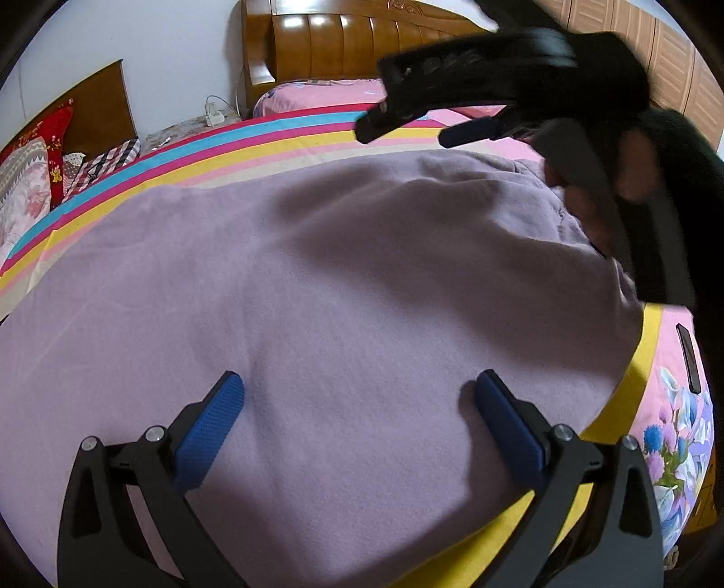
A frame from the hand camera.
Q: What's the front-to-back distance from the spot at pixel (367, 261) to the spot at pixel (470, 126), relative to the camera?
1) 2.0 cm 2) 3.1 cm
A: 2) 3.1 cm
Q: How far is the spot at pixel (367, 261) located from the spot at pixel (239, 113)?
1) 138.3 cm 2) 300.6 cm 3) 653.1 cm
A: 1) 138.3 cm
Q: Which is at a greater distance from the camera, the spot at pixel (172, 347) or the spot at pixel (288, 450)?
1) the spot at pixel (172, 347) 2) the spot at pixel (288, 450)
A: 1) the spot at pixel (172, 347)
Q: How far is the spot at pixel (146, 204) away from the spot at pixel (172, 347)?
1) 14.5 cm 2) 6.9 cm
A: 1) 14.5 cm
